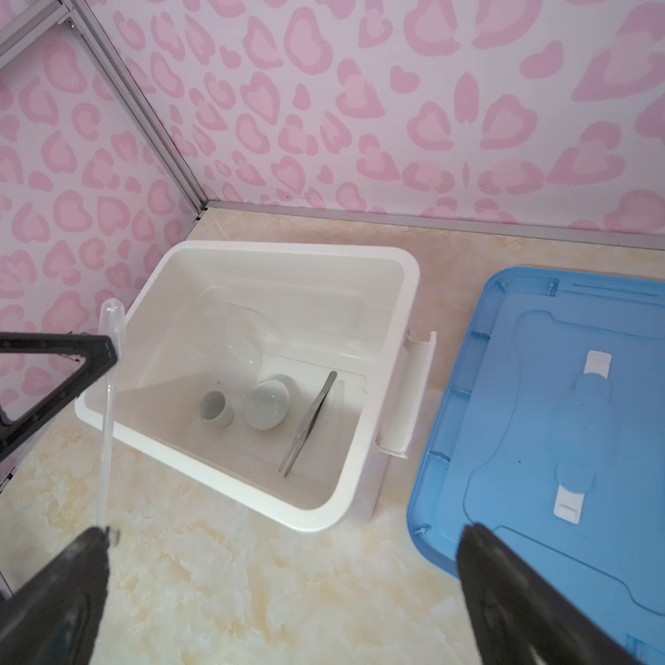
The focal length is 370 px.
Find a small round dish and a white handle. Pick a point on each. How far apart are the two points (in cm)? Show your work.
Small round dish: pixel (268, 398), depth ≈ 49.3 cm
White handle: pixel (415, 354), depth ≈ 30.5 cm
Offset across the image ≈ 14.2 cm
Depth offset = 49.3 - 30.5 = 18.8 cm
Straight-line distance = sqrt(offset across the image^2 + depth offset^2) = sqrt(14.2^2 + 18.8^2) = 23.6 cm
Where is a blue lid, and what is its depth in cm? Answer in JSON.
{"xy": [615, 419], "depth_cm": 34.9}
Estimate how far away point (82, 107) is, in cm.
67.8
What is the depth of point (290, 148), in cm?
63.9
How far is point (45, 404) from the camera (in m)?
0.184
